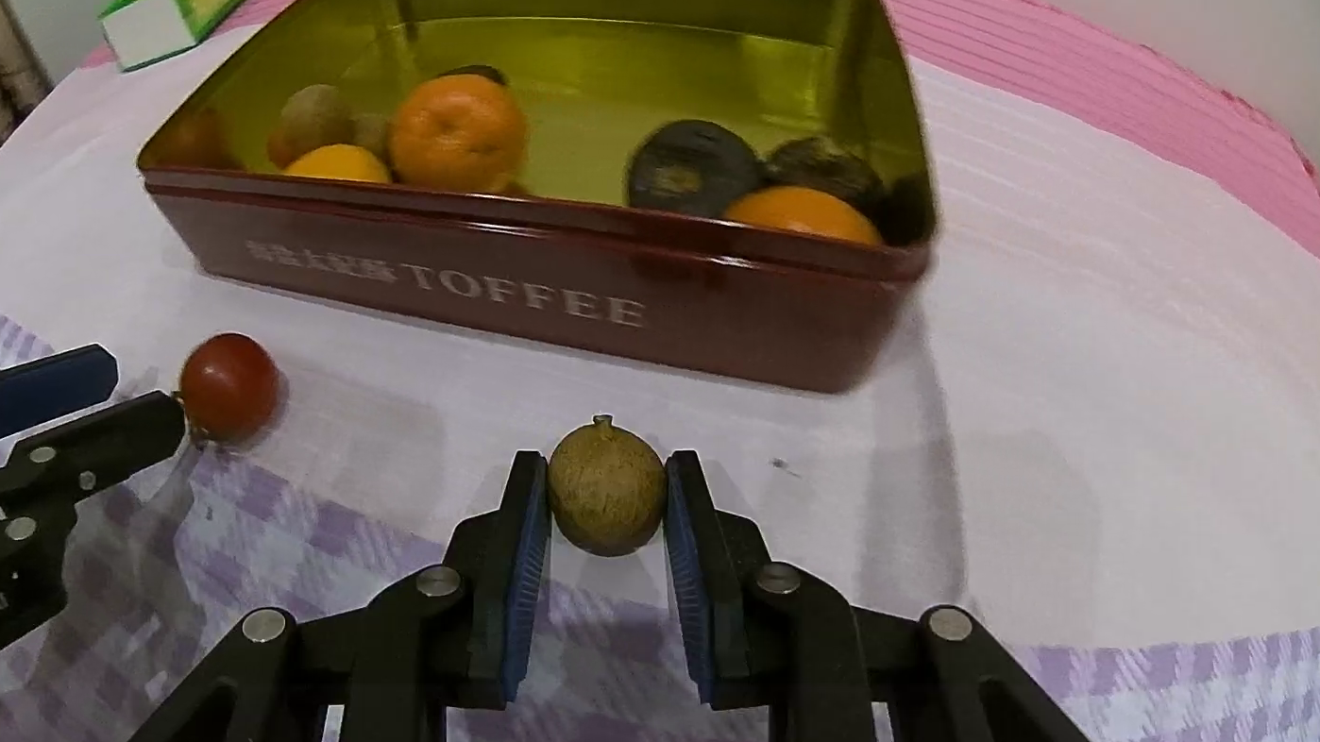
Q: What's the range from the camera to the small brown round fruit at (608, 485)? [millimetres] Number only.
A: 108
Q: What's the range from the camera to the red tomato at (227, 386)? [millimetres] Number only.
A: 125
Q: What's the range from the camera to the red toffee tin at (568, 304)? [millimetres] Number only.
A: 133
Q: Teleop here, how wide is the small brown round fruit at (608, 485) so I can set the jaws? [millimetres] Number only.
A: 27
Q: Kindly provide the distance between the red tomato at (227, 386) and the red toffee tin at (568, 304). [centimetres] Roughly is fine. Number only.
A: 9
